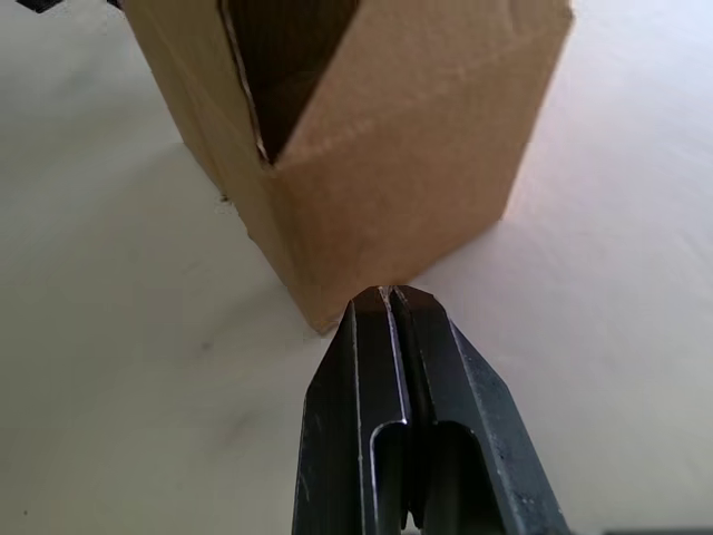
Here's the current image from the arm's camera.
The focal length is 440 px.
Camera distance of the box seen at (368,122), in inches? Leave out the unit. 3.0
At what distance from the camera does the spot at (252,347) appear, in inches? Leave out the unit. 4.6
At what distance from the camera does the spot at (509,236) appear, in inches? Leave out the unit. 5.0
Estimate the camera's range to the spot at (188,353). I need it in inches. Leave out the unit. 4.7
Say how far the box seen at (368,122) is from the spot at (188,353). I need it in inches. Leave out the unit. 3.2
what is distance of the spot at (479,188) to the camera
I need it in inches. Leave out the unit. 4.5
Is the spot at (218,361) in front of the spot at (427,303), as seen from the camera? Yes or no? no
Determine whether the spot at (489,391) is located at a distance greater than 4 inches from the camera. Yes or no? no
